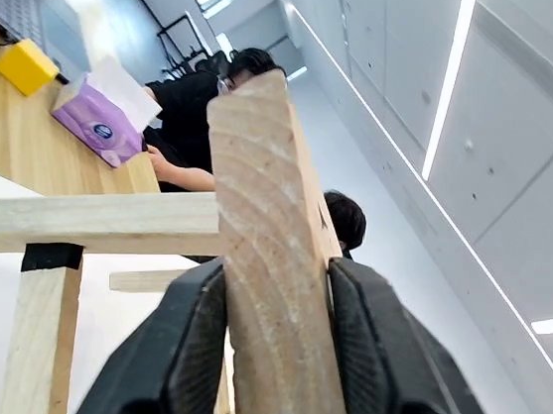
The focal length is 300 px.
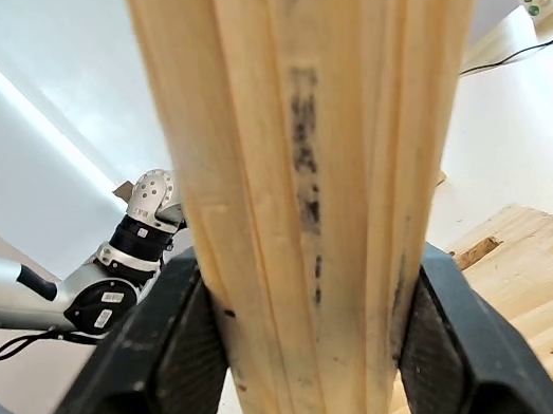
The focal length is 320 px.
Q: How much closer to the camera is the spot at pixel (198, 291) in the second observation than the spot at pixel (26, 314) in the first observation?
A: 6 centimeters
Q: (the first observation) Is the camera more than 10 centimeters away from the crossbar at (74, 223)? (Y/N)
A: Y
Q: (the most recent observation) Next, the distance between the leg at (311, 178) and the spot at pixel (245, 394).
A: 6 centimeters
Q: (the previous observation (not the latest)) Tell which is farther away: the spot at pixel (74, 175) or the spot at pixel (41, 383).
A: the spot at pixel (74, 175)
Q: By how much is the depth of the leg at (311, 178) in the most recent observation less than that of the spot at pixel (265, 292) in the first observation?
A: 3 centimeters
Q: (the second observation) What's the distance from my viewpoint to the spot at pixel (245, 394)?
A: 8 centimeters
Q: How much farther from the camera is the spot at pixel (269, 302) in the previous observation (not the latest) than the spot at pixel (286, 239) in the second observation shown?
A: 2 centimeters
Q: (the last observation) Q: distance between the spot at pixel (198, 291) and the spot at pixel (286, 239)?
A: 2 centimeters
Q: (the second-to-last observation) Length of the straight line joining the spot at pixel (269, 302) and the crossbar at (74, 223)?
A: 10 centimeters
